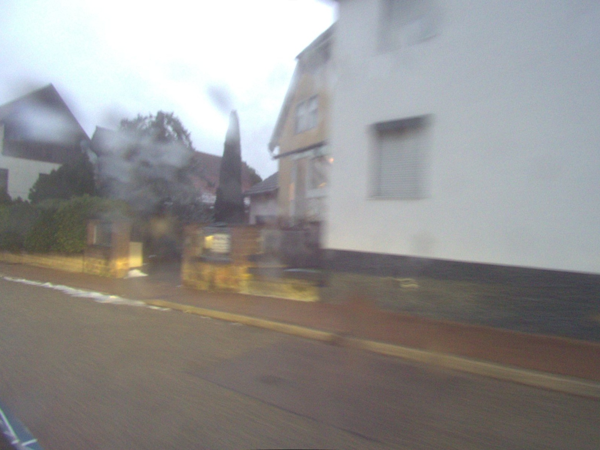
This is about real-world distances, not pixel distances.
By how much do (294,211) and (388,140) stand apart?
9024mm

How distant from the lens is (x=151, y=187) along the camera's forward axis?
18.1m

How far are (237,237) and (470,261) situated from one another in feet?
17.1

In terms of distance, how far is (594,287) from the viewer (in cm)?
465

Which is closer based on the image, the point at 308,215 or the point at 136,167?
the point at 308,215

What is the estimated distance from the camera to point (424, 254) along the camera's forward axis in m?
5.96

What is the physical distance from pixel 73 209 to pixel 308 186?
817 centimetres

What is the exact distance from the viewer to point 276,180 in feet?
64.1

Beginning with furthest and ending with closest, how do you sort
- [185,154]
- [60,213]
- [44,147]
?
1. [44,147]
2. [185,154]
3. [60,213]

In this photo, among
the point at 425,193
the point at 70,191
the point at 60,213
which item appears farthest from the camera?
the point at 70,191

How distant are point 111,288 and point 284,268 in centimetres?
494

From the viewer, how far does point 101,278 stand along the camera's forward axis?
39.4 feet

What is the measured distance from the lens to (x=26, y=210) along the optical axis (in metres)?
15.2

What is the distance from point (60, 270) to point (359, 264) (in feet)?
40.1

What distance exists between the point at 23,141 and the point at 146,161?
44.2 feet

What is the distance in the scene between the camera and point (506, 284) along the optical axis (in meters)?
5.25

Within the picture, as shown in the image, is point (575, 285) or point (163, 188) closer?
point (575, 285)

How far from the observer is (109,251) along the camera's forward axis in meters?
11.7

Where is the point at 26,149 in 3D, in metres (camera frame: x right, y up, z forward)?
(-16.59, 4.44, 22.46)

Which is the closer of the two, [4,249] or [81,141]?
[4,249]

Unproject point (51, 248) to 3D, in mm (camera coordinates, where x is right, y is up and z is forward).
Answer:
(-9018, -827, 13516)

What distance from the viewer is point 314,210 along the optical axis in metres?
11.7

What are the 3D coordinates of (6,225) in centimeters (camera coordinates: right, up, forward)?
(-1293, -4, 1634)
